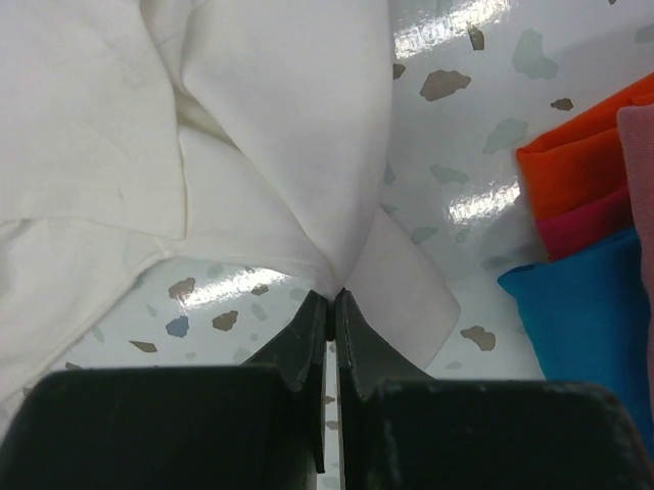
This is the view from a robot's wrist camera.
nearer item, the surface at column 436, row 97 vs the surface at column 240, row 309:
The surface at column 436, row 97
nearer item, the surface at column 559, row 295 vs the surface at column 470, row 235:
The surface at column 559, row 295
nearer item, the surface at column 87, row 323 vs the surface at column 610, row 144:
The surface at column 610, row 144
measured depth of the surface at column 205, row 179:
0.202 m
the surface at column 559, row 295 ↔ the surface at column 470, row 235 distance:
0.051 m
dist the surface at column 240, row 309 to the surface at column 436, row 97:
0.152 m
